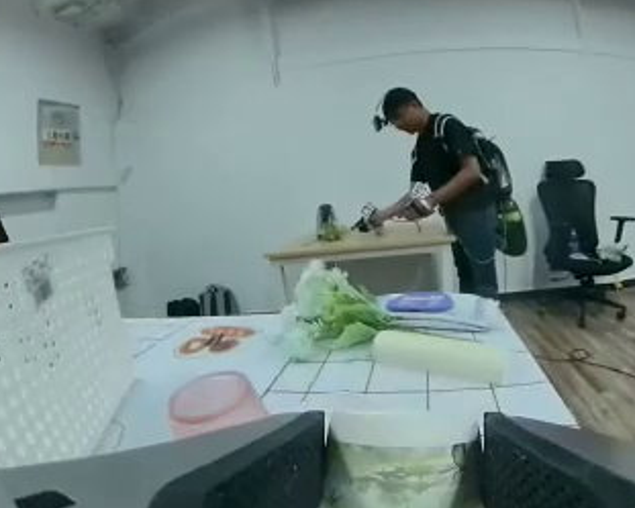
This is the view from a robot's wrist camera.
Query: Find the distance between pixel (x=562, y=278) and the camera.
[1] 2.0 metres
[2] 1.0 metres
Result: 1
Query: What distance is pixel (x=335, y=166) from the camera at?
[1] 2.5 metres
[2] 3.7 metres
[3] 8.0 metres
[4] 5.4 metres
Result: 1
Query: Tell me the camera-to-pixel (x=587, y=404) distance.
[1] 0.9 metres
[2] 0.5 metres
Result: 1
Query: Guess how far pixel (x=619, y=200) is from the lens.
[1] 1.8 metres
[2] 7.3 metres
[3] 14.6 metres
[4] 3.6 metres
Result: 1
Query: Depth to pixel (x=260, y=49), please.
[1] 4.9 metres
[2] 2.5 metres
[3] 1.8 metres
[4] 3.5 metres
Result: 2
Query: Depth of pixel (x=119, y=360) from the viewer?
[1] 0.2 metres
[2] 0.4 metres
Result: 2
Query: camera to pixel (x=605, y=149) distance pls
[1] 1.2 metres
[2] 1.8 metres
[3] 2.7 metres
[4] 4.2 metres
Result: 2
